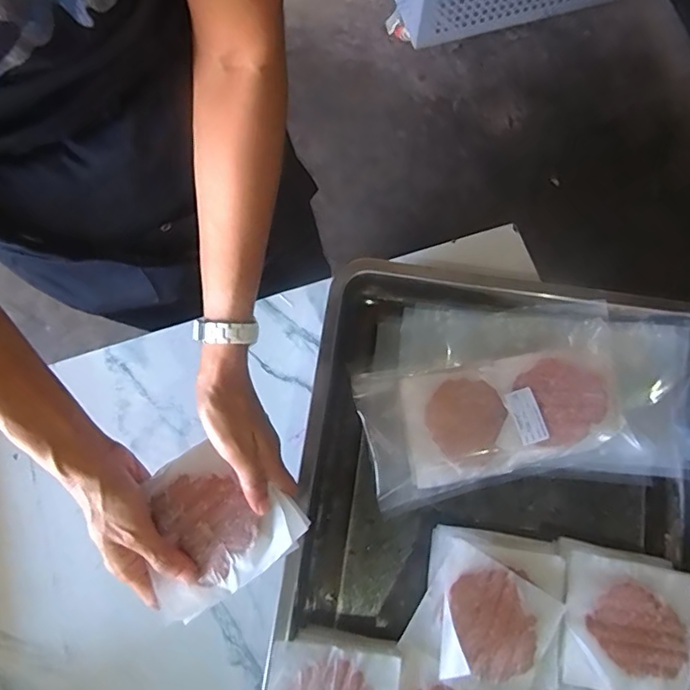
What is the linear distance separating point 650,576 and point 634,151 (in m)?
1.228

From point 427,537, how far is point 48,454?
1.114ft

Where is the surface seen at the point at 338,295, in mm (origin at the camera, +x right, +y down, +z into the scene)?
(-6, -50, 515)

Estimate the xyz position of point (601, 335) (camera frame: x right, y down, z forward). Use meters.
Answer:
(0.259, -0.009, 0.515)

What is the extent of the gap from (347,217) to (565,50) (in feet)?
2.437

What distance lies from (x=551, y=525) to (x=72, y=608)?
1.538 ft

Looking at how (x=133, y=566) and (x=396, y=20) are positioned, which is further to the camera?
(x=396, y=20)

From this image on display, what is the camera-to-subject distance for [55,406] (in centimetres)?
36.2

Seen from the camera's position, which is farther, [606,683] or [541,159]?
[541,159]

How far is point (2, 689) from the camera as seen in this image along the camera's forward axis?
468mm

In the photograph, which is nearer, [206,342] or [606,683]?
[206,342]

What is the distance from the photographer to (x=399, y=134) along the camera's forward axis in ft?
4.383

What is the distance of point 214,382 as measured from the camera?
362 mm

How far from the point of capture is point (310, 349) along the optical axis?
0.544 m

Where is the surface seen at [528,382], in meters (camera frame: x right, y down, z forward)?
(0.174, 0.036, 0.482)

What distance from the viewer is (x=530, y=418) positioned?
18.51 inches

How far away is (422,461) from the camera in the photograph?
1.596ft

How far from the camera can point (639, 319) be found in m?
0.510

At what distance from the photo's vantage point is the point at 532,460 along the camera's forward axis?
48.2 centimetres

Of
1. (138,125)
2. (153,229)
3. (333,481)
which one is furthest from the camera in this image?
(333,481)

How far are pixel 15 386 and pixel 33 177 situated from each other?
0.142m

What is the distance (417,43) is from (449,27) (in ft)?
0.276

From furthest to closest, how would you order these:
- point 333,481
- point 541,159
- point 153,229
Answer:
1. point 541,159
2. point 333,481
3. point 153,229
